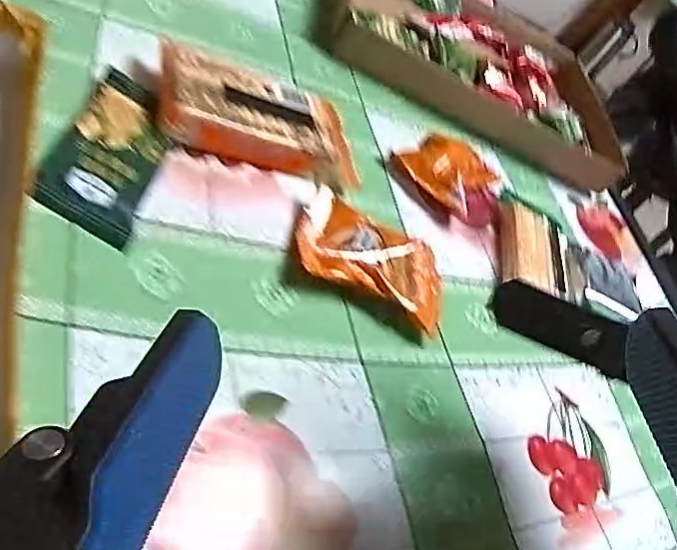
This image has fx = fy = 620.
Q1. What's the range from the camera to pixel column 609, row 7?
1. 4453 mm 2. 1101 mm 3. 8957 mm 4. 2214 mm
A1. 4

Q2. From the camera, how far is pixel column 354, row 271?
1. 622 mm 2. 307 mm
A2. 2

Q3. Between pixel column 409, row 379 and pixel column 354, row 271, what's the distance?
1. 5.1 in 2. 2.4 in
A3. 2

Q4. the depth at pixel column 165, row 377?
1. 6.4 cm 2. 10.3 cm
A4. 2

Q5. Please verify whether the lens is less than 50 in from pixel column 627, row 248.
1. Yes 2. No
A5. 1

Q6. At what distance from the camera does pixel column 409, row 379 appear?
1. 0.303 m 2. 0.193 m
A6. 1

